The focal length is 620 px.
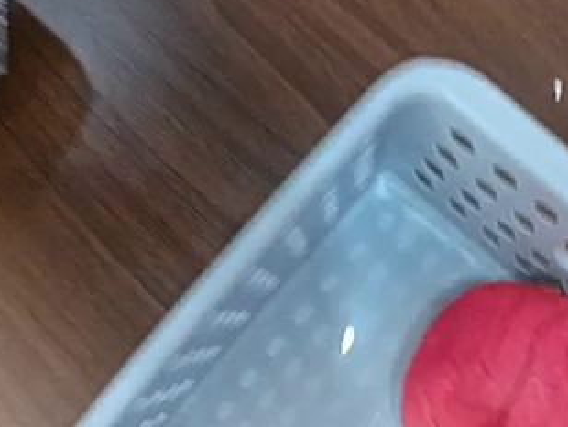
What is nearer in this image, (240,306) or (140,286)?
(240,306)

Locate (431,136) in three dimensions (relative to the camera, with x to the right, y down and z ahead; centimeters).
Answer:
(4.1, -2.1, 16.8)

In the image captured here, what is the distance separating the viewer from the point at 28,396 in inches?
8.78

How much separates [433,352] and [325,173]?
0.071 m

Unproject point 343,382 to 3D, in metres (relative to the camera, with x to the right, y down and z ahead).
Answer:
(0.021, 0.061, 0.217)

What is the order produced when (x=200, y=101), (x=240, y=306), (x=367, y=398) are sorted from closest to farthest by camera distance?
(x=240, y=306), (x=367, y=398), (x=200, y=101)

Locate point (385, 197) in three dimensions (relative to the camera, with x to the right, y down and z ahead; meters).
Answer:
(0.037, -0.006, 0.226)

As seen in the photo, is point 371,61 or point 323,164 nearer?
point 323,164

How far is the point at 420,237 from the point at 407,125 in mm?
70

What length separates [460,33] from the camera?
236mm

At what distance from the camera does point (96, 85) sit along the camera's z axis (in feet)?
0.785

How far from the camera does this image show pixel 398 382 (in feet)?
0.711

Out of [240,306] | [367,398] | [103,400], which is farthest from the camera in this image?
[367,398]

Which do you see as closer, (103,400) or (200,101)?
(103,400)

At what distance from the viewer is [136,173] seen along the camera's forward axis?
23.3cm

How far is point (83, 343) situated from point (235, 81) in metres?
0.115

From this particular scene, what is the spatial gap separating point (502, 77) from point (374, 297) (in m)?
0.101

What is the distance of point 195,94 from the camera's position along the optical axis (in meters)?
0.237

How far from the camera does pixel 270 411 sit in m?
0.217

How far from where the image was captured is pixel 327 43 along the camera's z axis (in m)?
0.238

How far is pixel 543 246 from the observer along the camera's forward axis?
174mm

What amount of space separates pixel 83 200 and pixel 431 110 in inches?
5.57

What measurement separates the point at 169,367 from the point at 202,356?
0.035 metres
